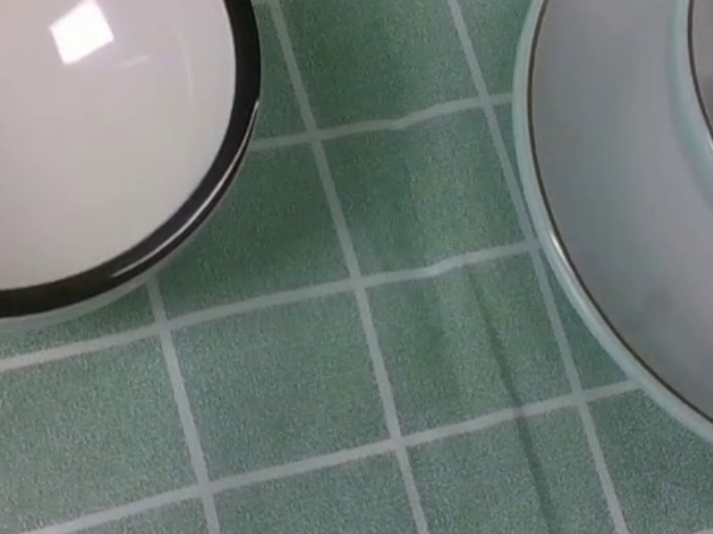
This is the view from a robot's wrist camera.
depth reading for the spot at pixel (x=343, y=76): 36 centimeters.
the spot at pixel (x=464, y=242) ↔ the spot at pixel (x=375, y=485) distance: 7 centimeters.
the spot at pixel (x=116, y=127) distance to camera: 31 centimeters.
distance from the spot at pixel (x=343, y=76) to the spot at pixel (x=116, y=127): 7 centimeters.
est. distance the spot at pixel (x=337, y=68) to the spot at pixel (x=573, y=330): 9 centimeters.
range to the spot at pixel (x=337, y=68): 36 centimeters.
sensor-to-spot at pixel (x=573, y=330) distance: 35 centimeters.
